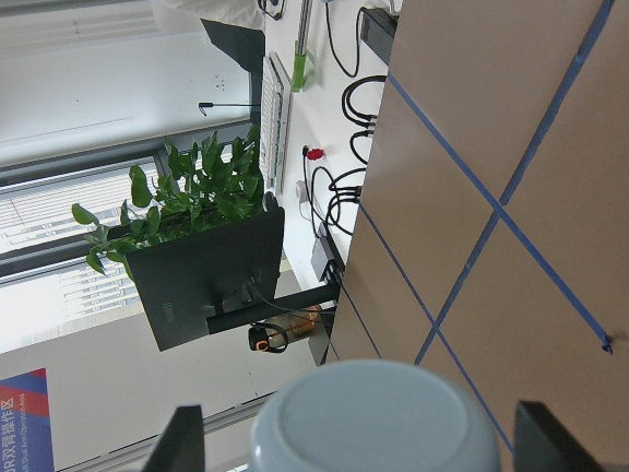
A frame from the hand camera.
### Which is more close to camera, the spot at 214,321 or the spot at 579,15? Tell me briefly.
Looks like the spot at 579,15.

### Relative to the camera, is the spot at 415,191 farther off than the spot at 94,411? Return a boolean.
false

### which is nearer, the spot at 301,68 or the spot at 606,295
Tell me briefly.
The spot at 606,295 is in front.

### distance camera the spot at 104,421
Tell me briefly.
2320mm.

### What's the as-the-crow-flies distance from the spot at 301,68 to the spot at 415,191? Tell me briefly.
493mm or so.

